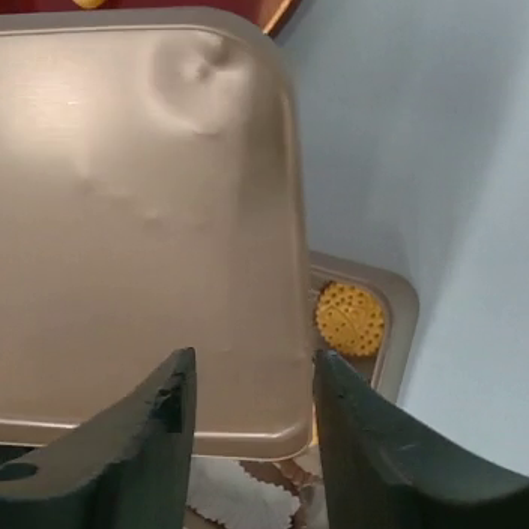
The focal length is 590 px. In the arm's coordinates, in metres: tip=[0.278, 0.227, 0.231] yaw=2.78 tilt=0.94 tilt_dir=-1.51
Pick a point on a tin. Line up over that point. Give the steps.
Tin: at (389, 311)
Spot straight below the gripper: (442, 301)
Offset right in the image: about -0.013 m
Offset up in the image: about -0.002 m
Image right, in the arm's axes = (cos(yaw), sin(yaw)) = (cos(2.78), sin(2.78)) = (-0.935, 0.354)
Image up, in the arm's axes = (-sin(yaw), cos(yaw)) = (-0.354, -0.935)
Move = offset right * image right + offset up * image up = -0.013 * (-0.935, 0.354) + (-0.002) * (-0.354, -0.935) = (0.013, -0.003) m
Target = tip + move = (0.278, 0.227) + (0.013, -0.003) = (0.291, 0.224) m
Length of the move = sqrt(0.013^2 + (-0.003)^2) = 0.013 m
Lined up already (within 0.02 m)? 0.013 < 0.02, so yes
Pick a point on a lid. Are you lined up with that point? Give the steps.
Lid: at (57, 199)
Spot straight below the gripper: (442, 301)
Offset right in the image: about -0.067 m
Offset up in the image: about 0.043 m
Image right, in the arm's axes = (cos(yaw), sin(yaw)) = (cos(2.78), sin(2.78)) = (-0.935, 0.354)
Image up, in the arm's axes = (-sin(yaw), cos(yaw)) = (-0.354, -0.935)
Move = offset right * image right + offset up * image up = -0.067 * (-0.935, 0.354) + 0.043 * (-0.354, -0.935) = (0.047, -0.064) m
Target = tip + move = (0.278, 0.227) + (0.047, -0.064) = (0.325, 0.163) m
Length of the move = sqrt(0.047^2 + (-0.064)^2) = 0.079 m
Lined up (within 0.02 m)? 0.079 >= 0.02, so no
